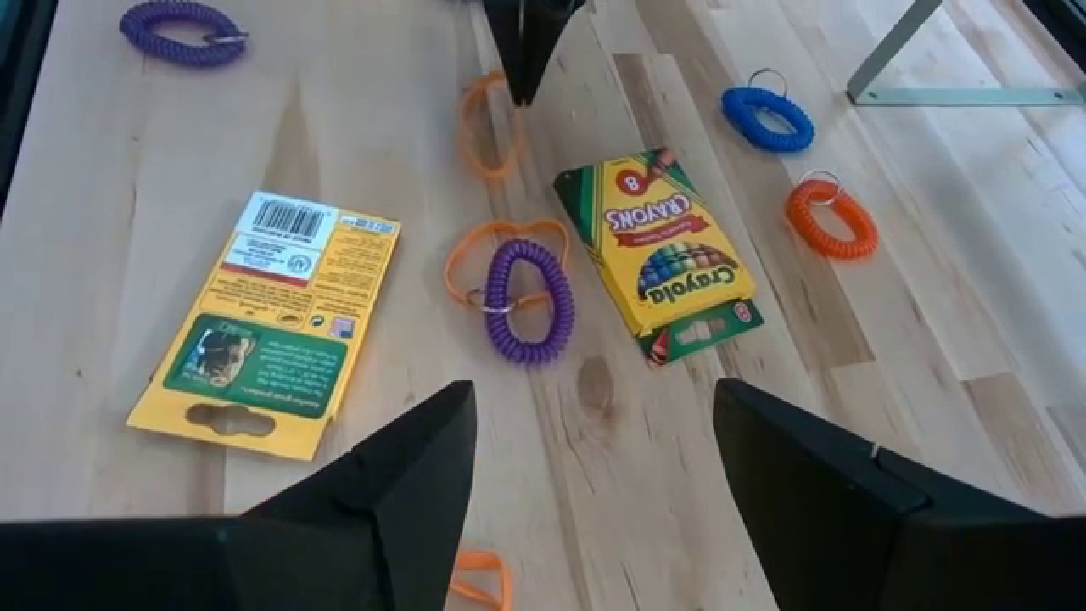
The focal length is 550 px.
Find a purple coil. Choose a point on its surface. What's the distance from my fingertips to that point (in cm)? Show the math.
Where the fingertips would meet: pixel (609, 394), depth ≈ 10.9 cm
Purple coil: pixel (530, 353), depth ≈ 24.7 cm
Ahead = object depth - fingertip depth = 24.7 - 10.9 = 13.8 cm
Right of the fingertips ≈ -2.2 cm
Down from the fingertips ≈ 0.5 cm
Straight-line distance = sqrt(ahead^2 + right^2 + down^2) = sqrt(13.8^2 + (-2.2)^2 + 0.5^2) = 14.0 cm
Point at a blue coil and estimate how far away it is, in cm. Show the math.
Pixel: (744, 100)
Opposite edges: (723, 98), (811, 142)
Span in pixels = sqrt((811 - 723)^2 + (142 - 98)^2) = 98 px
True span ≈ 6.2 cm
Depth = focal length * true span / span in pixels = 550 * 6.2 / 98 = 34.8 cm
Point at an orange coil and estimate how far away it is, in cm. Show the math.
Pixel: (817, 192)
Opposite edges: (797, 188), (866, 257)
Span in pixels = sqrt((866 - 797)^2 + (257 - 188)^2) = 98 px
True span ≈ 5.5 cm
Depth = focal length * true span / span in pixels = 550 * 5.5 / 98 = 30.9 cm
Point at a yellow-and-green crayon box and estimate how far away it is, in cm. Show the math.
Pixel: (662, 252)
Opposite edges: (615, 159), (711, 343)
Span in pixels = sqrt((711 - 615)^2 + (343 - 159)^2) = 208 px
True span ≈ 11.2 cm
Depth = focal length * true span / span in pixels = 550 * 11.2 / 208 = 29.6 cm
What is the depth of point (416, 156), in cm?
29.4
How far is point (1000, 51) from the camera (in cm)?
43.9
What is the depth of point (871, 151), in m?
0.359
